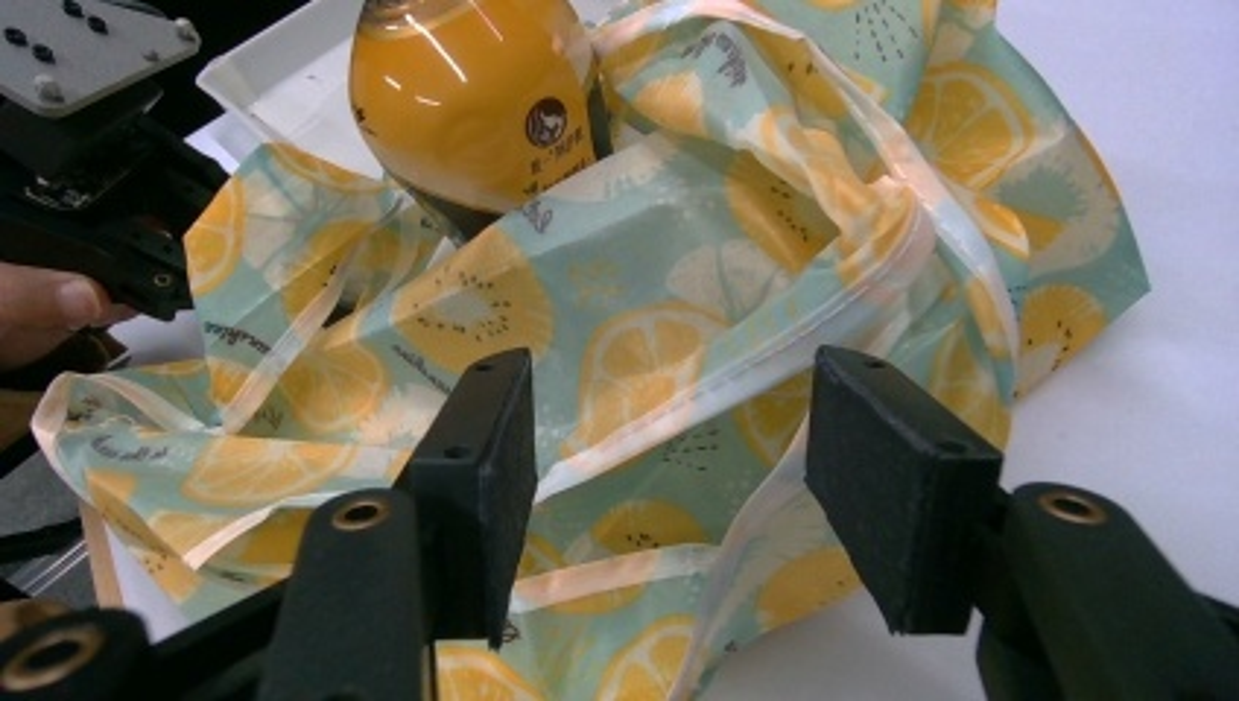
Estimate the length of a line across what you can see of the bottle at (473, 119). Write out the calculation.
Physical size ≈ 6.0 cm
Edges: (355, 119), (606, 119)
Apparent size = 606 - 355 = 251 px
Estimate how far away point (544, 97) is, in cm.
14.2
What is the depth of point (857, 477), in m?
0.083
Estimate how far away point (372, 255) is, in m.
0.193
